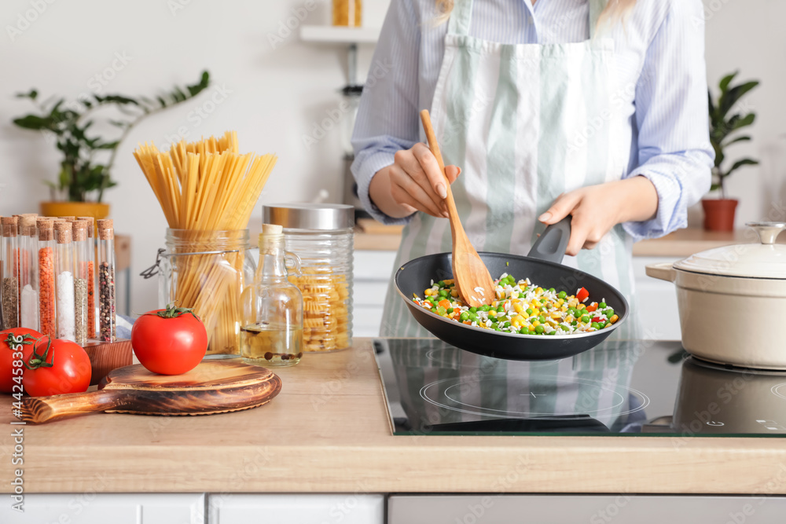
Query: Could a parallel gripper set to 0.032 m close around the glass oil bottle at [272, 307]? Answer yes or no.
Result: No.
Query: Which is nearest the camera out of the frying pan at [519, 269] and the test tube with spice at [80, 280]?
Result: Going with the test tube with spice.
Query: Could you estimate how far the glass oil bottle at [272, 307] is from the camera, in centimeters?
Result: Depth: 125.3 cm.
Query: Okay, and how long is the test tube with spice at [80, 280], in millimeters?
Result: It's about 137 mm long.
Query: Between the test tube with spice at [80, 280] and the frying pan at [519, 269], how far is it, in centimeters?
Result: About 53.7 cm.
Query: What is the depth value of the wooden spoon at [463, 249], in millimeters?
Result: Roughly 1295 mm.
